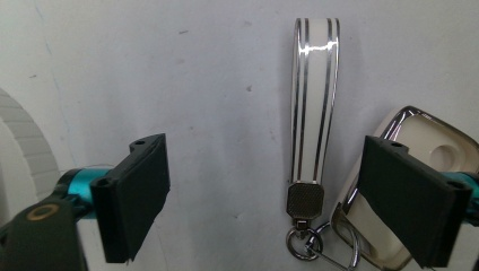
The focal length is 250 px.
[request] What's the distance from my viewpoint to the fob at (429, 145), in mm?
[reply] ~104 mm.
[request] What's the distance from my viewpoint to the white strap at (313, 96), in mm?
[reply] ~102 mm.
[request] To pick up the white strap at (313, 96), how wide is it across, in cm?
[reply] ~1.7 cm.
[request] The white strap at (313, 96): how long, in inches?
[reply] ~2.7 in.
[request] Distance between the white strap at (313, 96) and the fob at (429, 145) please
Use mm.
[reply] ~55 mm.
